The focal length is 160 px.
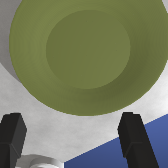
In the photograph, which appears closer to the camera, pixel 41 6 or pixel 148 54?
pixel 41 6

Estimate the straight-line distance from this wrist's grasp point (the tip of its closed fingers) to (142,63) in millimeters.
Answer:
159

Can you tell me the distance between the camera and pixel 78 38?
0.732 ft

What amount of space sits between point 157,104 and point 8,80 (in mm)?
268

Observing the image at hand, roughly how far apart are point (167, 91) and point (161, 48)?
99 mm

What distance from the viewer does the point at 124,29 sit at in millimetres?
218

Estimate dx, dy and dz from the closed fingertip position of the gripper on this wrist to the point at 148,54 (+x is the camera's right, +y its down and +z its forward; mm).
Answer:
(100, -72, 102)

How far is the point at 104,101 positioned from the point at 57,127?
0.406 feet

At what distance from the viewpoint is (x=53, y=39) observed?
8.78 inches

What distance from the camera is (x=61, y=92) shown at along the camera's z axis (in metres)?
0.269

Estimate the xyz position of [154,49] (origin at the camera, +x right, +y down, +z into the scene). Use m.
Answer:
(0.095, -0.046, 0.224)

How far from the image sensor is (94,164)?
6.038ft

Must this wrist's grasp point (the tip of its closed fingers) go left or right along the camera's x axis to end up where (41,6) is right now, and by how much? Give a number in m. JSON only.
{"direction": "left", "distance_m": 0.041}

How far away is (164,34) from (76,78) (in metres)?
0.136

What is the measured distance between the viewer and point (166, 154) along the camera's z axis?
173.3cm

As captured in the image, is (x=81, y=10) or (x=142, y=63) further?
(x=142, y=63)

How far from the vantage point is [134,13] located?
201 millimetres

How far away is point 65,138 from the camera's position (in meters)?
0.354

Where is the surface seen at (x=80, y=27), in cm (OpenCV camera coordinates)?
(-0.5, -7.6, 21.5)

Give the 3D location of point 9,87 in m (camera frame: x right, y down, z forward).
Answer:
(-0.130, 0.005, 0.273)

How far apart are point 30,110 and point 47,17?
0.596ft

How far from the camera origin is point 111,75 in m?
0.259

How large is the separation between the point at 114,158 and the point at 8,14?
1846 mm
